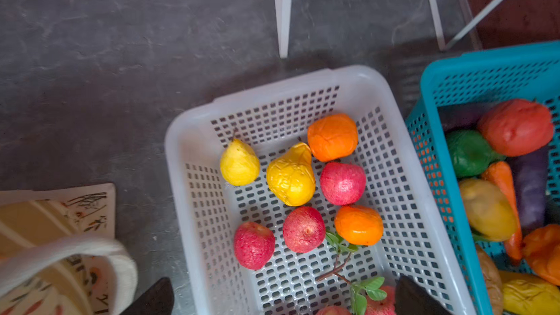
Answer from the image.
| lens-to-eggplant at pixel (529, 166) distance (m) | 0.33 |
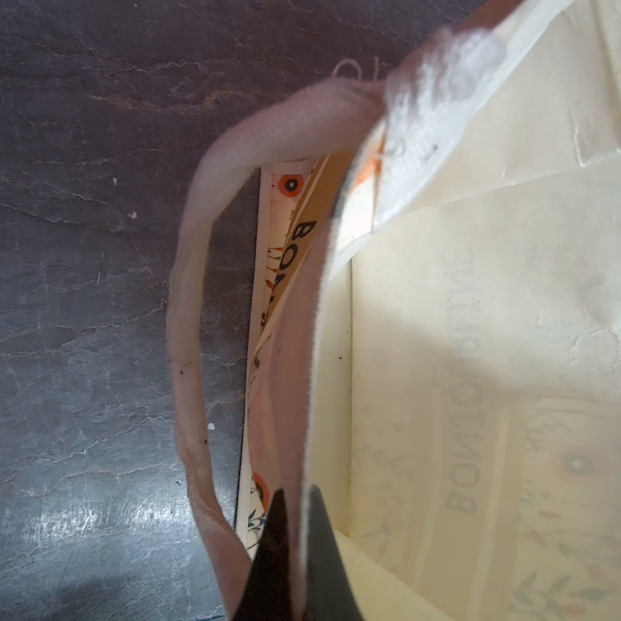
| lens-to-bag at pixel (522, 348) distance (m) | 0.25 |
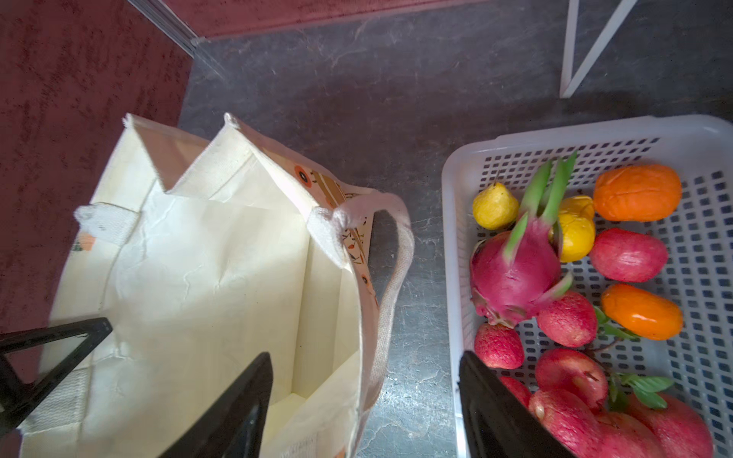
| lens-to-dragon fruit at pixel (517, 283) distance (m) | 0.27 |
